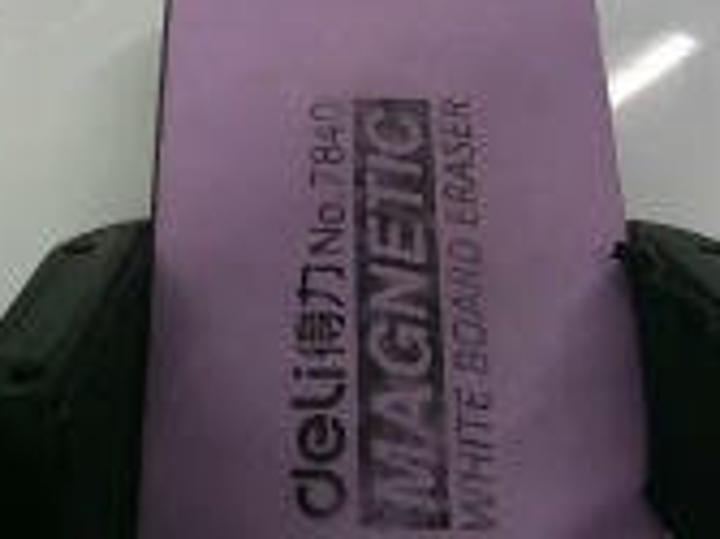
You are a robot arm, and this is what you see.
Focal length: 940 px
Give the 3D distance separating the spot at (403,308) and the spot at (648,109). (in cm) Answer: 6.7
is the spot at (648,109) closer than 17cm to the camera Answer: Yes
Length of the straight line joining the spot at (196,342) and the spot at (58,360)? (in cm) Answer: 1.9
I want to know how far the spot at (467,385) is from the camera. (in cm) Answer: 8.6
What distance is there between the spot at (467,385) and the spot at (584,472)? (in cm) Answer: 1.3
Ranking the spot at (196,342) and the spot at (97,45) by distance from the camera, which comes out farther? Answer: spot at (97,45)
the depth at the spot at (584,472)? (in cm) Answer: 8.5
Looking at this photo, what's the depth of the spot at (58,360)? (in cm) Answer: 6.8
